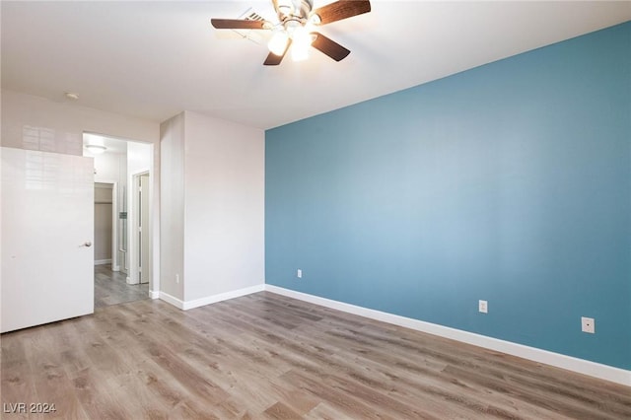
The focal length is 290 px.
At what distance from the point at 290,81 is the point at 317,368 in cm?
287

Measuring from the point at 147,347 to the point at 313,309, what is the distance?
6.58 feet

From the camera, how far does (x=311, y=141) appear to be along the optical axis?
439cm

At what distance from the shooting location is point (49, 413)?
76.0 inches

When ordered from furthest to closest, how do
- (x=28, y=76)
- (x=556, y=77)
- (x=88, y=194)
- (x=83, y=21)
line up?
(x=88, y=194) → (x=28, y=76) → (x=556, y=77) → (x=83, y=21)

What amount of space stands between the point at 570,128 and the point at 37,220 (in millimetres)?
5573

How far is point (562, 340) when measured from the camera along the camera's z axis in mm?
2471

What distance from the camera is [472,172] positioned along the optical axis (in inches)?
116

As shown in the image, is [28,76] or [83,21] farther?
[28,76]

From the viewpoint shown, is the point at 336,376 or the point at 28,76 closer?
the point at 336,376

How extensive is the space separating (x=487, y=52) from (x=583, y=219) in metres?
1.66

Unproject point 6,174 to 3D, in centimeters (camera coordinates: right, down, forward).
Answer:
(-340, -40, 319)

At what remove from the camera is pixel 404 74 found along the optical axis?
9.92ft

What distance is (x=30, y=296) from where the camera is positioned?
11.0ft

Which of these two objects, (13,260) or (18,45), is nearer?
(18,45)

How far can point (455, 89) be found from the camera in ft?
9.99

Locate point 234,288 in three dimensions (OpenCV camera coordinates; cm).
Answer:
(-128, 123, 456)

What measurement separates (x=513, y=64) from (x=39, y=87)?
16.2 ft

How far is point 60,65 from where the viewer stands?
2760mm

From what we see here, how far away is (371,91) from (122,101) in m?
3.09

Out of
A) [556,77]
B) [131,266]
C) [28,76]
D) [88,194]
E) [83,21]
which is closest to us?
[83,21]

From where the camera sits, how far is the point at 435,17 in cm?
213

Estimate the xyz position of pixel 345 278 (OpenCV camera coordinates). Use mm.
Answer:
(410, 934, 3949)
